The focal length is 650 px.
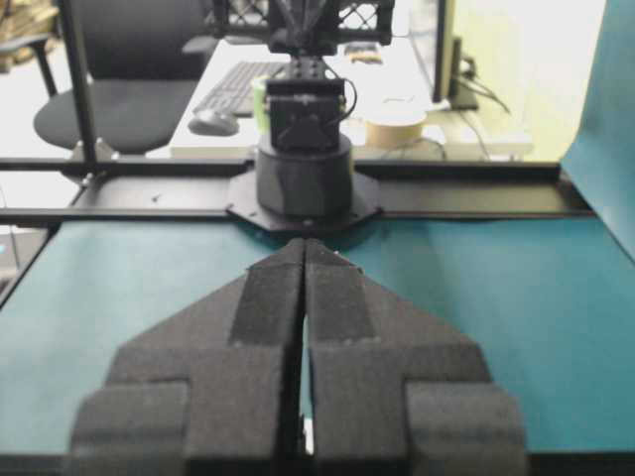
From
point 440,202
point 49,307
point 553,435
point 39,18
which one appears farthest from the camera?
point 39,18

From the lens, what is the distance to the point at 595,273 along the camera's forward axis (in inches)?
22.49

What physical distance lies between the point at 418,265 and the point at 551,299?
11.6 cm

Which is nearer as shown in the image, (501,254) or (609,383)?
(609,383)

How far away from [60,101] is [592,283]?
169.1 centimetres

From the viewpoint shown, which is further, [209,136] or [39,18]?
[39,18]

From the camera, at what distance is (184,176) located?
2.506 feet

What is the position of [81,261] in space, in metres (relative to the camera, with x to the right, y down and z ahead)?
(-0.212, 0.013, 0.591)

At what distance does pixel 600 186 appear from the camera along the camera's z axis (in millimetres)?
651

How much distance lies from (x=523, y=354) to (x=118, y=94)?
1.653 m

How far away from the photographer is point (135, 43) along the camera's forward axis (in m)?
1.929

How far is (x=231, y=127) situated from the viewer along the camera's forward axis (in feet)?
3.286

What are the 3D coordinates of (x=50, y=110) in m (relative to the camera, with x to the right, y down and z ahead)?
(-0.733, -0.381, 1.793)

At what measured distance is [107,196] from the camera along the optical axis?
714 millimetres

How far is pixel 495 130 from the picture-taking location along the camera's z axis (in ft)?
3.362

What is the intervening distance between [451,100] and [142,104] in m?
0.988

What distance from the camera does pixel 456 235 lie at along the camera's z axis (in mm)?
629

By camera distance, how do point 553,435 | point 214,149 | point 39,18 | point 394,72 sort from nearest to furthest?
point 553,435
point 214,149
point 394,72
point 39,18

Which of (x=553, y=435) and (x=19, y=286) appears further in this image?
(x=19, y=286)

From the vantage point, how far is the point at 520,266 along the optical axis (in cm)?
58.0

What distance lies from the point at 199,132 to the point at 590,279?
647 mm

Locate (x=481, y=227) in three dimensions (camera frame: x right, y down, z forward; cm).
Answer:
(16.8, -2.0, 64.3)

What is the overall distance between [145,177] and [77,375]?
13.67 inches
